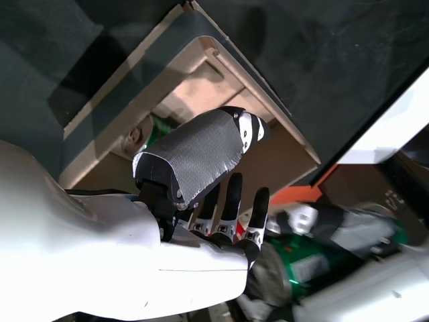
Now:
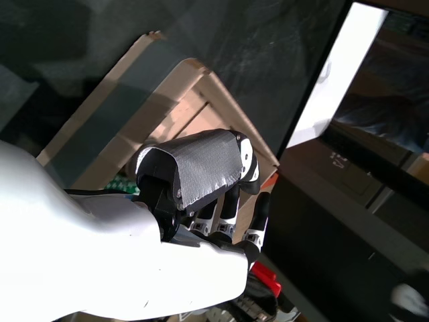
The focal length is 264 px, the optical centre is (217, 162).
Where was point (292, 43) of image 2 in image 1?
[380, 52]
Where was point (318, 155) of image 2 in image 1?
[372, 188]
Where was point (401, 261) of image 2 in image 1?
out of view
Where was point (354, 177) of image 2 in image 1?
[404, 223]
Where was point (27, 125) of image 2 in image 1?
[101, 56]
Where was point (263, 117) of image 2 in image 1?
[323, 122]
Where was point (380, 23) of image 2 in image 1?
out of view
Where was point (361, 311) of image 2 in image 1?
out of view
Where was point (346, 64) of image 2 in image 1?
out of view
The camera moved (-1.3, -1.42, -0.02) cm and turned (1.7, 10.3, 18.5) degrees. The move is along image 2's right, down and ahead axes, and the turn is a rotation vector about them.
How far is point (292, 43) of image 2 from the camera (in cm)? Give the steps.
Match in image 1: (380, 52)
Lens distortion: small
Corrected for the turn = (380, 52) rotated by (-1.7, -10.3, -18.5) degrees = (283, 34)
Parallax in x = 283 - 292 = -9 px, too small to triangulate
Estimated depth: about 38.7 cm
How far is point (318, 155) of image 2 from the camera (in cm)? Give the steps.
Match in image 1: (372, 188)
Lens distortion: small
Corrected for the turn = (372, 188) rotated by (-1.7, -10.3, -18.5) degrees = (316, 154)
Parallax in x = 316 - 318 = -2 px, too small to triangulate
Estimated depth: about 208.6 cm
